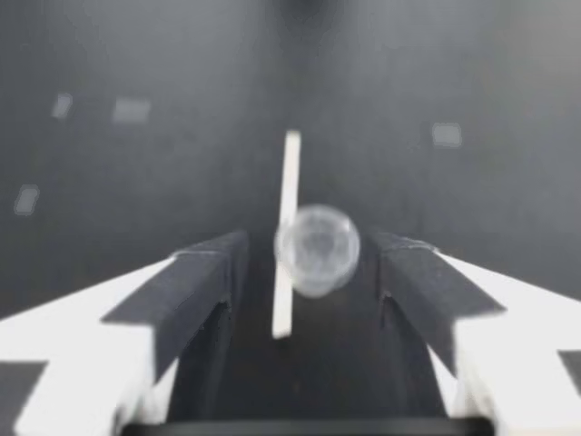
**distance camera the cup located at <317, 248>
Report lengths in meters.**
I'd say 0.313 meters.

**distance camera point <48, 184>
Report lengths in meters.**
I'd say 0.345 meters.

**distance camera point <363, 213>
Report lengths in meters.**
I'd say 0.347 meters.

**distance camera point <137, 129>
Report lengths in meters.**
I'd say 0.373 meters.

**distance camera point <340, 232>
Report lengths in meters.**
I'd say 0.311 meters.

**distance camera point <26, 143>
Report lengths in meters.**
I'd say 0.361 meters.

